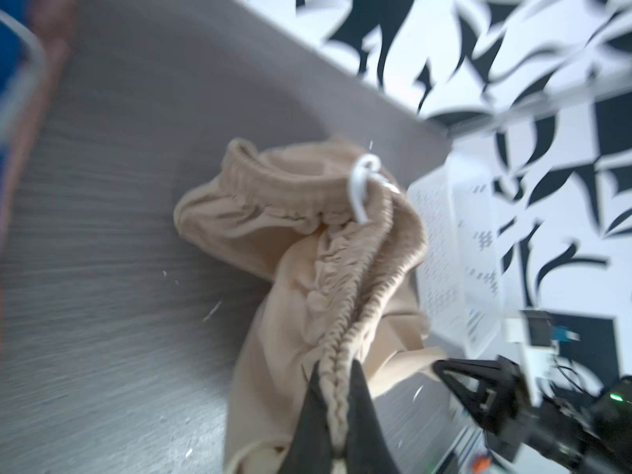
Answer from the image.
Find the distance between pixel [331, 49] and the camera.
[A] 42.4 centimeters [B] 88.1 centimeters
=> [A] 42.4 centimeters
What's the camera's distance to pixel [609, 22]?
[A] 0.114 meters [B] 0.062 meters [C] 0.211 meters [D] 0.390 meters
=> [D] 0.390 meters
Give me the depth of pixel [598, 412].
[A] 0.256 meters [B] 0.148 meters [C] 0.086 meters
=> [A] 0.256 meters
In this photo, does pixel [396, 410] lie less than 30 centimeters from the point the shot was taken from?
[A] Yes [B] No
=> [B] No
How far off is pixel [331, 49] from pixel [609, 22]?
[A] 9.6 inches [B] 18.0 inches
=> [B] 18.0 inches
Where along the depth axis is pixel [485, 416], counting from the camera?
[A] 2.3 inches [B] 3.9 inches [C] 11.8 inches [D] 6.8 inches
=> [C] 11.8 inches
